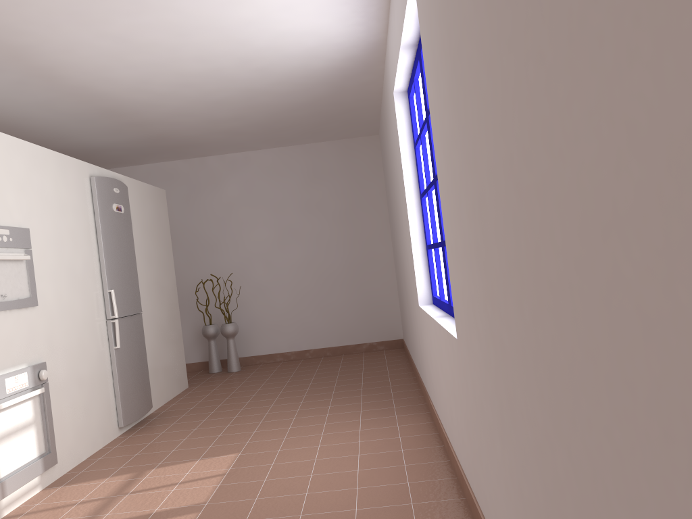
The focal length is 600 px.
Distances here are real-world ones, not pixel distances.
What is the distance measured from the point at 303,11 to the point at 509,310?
8.64ft

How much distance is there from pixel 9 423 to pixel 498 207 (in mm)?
2883

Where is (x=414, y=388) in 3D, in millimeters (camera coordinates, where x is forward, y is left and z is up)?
(4756, -544, -1022)

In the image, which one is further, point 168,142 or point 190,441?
point 168,142

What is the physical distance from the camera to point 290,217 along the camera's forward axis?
7038 millimetres

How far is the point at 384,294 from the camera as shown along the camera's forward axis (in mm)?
6994

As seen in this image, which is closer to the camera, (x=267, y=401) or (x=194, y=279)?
(x=267, y=401)

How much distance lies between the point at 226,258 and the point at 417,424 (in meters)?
3.96

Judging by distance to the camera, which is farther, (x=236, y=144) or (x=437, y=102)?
(x=236, y=144)

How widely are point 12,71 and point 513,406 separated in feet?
12.3

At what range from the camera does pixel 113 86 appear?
4281 mm

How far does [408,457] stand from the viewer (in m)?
3.13

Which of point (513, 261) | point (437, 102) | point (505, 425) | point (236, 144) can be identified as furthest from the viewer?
point (236, 144)

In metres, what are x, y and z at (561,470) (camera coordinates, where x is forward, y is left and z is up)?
(1.08, -0.39, -0.38)

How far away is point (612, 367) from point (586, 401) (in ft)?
0.45

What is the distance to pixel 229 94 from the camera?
15.7 feet

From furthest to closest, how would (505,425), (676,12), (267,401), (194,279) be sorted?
(194,279)
(267,401)
(505,425)
(676,12)

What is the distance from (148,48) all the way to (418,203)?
1.96 meters

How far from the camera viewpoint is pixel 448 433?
10.00 ft

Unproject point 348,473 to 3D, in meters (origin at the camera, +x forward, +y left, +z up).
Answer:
(3.00, -0.01, -1.07)

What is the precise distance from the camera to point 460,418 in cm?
247

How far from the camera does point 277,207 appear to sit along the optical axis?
704 centimetres

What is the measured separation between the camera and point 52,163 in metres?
3.86
